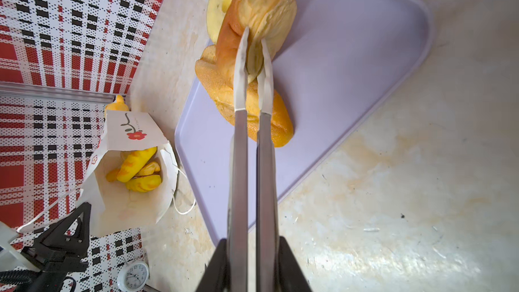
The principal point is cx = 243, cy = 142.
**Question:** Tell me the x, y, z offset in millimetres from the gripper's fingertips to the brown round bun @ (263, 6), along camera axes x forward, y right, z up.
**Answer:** (45, 11, 143)

